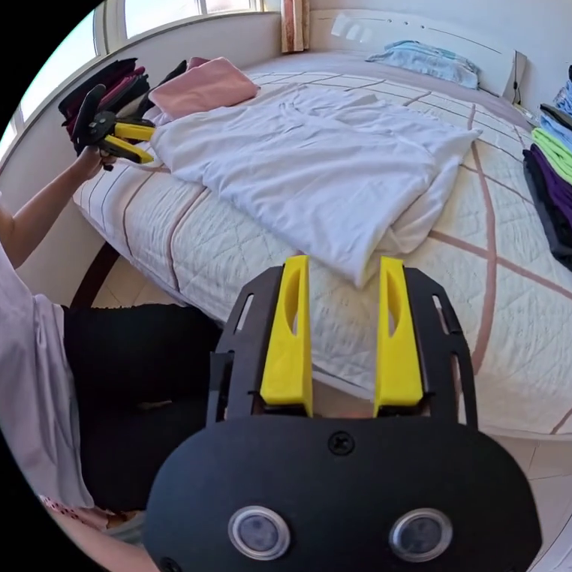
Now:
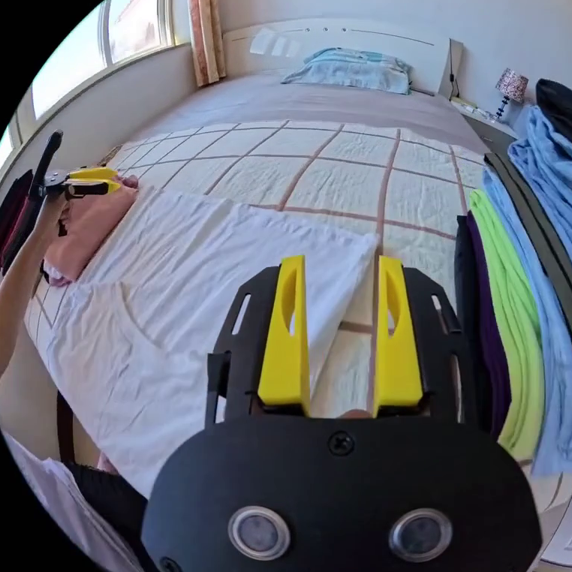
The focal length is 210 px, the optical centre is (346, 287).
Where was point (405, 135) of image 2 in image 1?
[479, 108]
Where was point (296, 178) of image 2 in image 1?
[405, 104]
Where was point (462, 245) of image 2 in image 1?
[529, 164]
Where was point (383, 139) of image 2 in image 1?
[462, 106]
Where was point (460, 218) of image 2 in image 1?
[525, 151]
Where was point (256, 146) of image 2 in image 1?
[365, 85]
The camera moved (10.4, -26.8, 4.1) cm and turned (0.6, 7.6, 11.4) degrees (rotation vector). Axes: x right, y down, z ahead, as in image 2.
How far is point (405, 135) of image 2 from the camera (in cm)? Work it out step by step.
Same point in image 1: (479, 108)
Lens distortion: too large to triangulate
Estimated depth ≈ 53.2 cm
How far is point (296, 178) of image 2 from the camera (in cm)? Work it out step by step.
Same point in image 1: (405, 104)
Lens distortion: too large to triangulate
Estimated depth ≈ 38.7 cm
